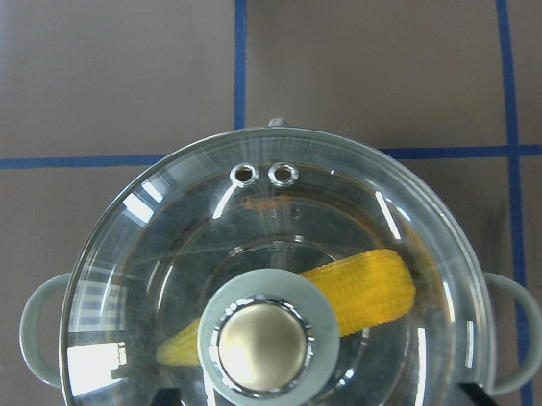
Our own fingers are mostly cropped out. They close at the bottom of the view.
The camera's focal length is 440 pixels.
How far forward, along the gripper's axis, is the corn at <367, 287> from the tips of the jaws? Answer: I'd say 13 cm.
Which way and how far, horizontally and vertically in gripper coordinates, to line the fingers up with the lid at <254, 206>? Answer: You'd move 3 cm left and 6 cm up.
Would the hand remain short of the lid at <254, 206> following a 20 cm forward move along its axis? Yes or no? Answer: no
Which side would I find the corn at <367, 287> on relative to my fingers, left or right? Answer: Right for the corn at <367, 287>.
